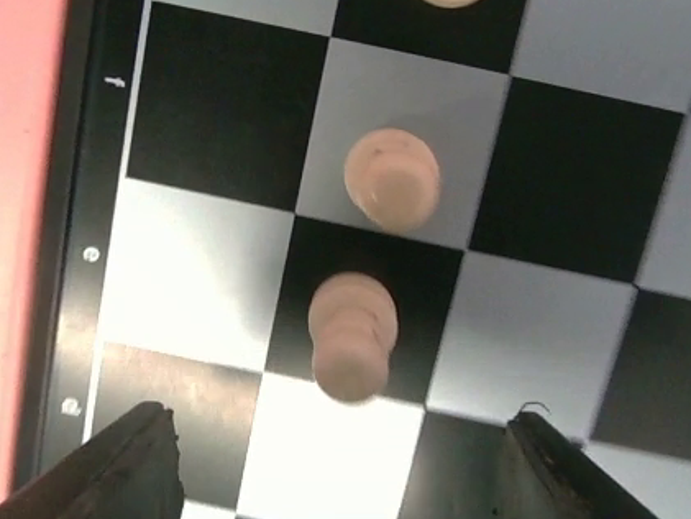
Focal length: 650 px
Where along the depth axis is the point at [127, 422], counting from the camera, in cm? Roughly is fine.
approximately 8 cm
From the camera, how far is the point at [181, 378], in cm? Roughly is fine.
approximately 13 cm
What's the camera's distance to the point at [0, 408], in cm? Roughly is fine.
approximately 14 cm
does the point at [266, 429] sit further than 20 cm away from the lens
no
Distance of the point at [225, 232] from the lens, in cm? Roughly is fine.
approximately 12 cm
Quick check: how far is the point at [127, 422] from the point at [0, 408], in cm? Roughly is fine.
approximately 8 cm
